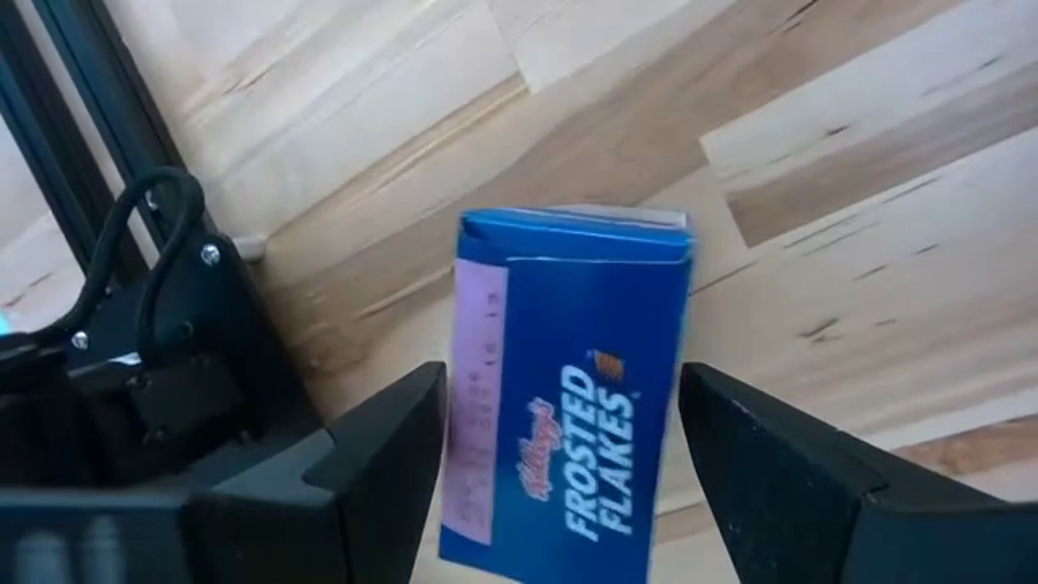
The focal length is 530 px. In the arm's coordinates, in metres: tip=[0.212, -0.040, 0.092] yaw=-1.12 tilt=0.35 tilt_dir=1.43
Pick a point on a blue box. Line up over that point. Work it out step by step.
Blue box: at (571, 273)
Spot straight below the gripper: (571, 388)
Offset right in the picture ≈ 0.002 m
Offset up in the picture ≈ 0.026 m
Picture right, in the arm's axes = (cos(yaw), sin(yaw)) = (cos(-1.12), sin(-1.12)) = (0.436, -0.900)
Picture up, in the arm's axes = (-sin(yaw), cos(yaw)) = (0.900, 0.436)
Move = offset right × picture right + offset up × picture up = 0.002 × (0.436, -0.900) + 0.026 × (0.900, 0.436) = (0.024, 0.010) m
Goal = tip + move = (0.212, -0.040) + (0.024, 0.010) = (0.236, -0.030) m
Length of the move = √(0.024² + 0.010²) = 0.026 m
Already lined up (within 0.02 m)? 0.026 ≥ 0.02, so no
